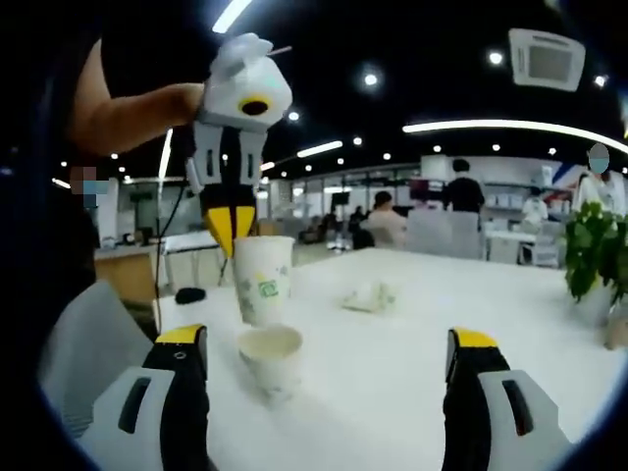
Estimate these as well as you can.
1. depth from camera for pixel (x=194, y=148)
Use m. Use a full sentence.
From where the picture was taken, pixel (x=194, y=148) is about 0.150 m away.
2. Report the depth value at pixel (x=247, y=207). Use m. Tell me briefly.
The camera is separated from pixel (x=247, y=207) by 0.193 m.
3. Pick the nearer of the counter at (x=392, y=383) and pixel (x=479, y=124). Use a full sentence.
Weighing the counter at (x=392, y=383) against pixel (x=479, y=124) for camera distance, the nearer is the counter at (x=392, y=383).
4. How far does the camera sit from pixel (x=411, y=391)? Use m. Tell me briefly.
The scene depth at pixel (x=411, y=391) is 0.210 m.
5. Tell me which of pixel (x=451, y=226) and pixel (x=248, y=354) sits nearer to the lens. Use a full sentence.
Comparing how far pixel (x=451, y=226) and pixel (x=248, y=354) are from the camera, the nearer is pixel (x=248, y=354).
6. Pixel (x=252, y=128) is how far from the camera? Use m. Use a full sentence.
The estimated depth of pixel (x=252, y=128) from the camera is 0.177 m.
